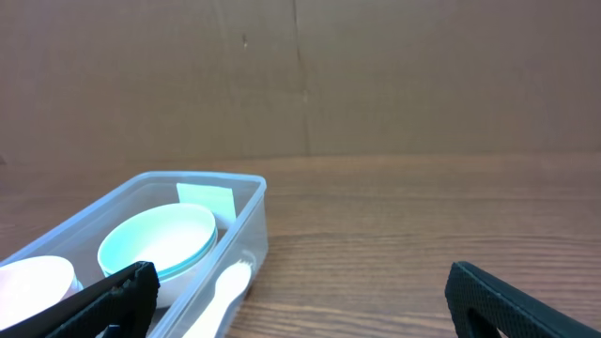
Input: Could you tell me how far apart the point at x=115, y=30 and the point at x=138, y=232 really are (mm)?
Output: 446 millimetres
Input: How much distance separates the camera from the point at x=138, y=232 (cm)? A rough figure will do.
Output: 36 centimetres
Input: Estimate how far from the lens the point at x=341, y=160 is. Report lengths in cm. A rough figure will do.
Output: 62 centimetres
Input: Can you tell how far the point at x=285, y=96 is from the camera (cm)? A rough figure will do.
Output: 59 centimetres
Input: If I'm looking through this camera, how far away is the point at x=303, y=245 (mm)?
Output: 391 millimetres
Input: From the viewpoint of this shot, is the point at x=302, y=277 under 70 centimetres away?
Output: yep
